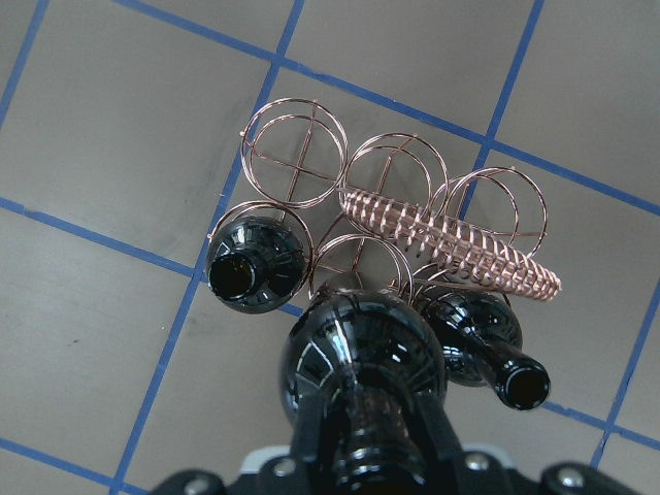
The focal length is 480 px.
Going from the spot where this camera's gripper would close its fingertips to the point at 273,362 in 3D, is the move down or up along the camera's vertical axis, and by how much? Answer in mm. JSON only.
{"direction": "down", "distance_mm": 65}

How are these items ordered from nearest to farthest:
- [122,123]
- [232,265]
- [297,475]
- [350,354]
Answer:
[297,475] → [350,354] → [232,265] → [122,123]

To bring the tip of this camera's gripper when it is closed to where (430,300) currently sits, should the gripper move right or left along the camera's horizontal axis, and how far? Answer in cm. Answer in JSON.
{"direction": "right", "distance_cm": 6.5}

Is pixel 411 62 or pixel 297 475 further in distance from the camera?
pixel 411 62

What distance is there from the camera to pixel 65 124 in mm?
487

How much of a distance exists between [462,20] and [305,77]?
0.574ft

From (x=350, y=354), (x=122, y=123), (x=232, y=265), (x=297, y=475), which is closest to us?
(x=297, y=475)

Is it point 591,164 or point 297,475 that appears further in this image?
point 591,164

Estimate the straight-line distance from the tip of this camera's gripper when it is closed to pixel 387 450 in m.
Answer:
0.038

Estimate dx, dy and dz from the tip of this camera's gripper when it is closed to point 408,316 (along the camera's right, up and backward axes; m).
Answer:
(0.022, 0.028, -0.053)

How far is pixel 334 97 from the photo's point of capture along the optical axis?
0.496m

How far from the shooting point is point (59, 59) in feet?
1.588

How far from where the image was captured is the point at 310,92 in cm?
49.5

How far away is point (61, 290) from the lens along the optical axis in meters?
0.493

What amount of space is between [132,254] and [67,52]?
0.710 ft

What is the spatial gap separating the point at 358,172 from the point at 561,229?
8.89 inches

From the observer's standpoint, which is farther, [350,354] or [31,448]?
[31,448]

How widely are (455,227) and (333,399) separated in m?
0.077

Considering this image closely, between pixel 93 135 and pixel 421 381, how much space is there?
0.442 meters

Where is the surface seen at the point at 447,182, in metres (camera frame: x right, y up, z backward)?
(0.110, 0.062, -0.475)

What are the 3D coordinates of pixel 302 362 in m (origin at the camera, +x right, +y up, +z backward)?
(-0.014, -0.050, -0.200)

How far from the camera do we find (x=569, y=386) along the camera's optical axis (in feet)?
1.692

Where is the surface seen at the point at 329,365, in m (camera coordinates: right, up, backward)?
(-0.003, -0.049, -0.191)

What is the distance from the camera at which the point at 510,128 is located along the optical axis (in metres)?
0.503

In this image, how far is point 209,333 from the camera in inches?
19.70

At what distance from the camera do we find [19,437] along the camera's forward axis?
0.497 m

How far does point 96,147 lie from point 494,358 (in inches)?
16.99
